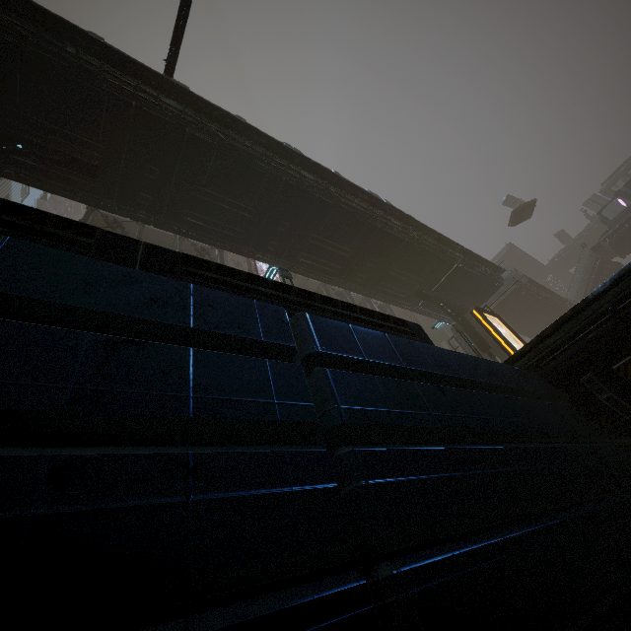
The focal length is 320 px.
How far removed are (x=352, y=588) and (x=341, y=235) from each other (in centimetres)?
1626

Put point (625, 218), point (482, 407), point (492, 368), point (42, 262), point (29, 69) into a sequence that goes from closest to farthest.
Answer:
point (42, 262) < point (482, 407) < point (492, 368) < point (29, 69) < point (625, 218)

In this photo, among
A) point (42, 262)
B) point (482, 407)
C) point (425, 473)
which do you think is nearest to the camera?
point (42, 262)

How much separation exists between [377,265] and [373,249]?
1271 millimetres

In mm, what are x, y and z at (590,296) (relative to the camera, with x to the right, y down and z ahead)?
(5603, -392, 6438)

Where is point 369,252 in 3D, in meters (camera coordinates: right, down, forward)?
(3.14, -3.66, 18.42)

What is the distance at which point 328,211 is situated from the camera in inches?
627

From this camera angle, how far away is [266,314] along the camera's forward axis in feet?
12.4

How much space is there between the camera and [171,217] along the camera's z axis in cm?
1404

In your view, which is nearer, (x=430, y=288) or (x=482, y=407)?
(x=482, y=407)

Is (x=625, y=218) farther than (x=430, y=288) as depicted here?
Yes

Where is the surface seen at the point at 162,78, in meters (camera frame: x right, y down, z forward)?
(-5.59, -8.65, 11.51)

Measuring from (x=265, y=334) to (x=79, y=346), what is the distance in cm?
166

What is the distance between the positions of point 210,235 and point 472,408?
45.2 ft

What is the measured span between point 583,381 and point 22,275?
31.4 ft

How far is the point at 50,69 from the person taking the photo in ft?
32.6

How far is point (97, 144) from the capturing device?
455 inches

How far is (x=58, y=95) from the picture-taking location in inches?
409

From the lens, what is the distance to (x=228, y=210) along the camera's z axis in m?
14.5

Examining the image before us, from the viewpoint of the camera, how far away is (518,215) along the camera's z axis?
33.1m

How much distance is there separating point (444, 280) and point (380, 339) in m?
19.1

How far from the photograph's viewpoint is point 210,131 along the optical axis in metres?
12.2

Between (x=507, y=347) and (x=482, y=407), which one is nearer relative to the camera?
(x=482, y=407)
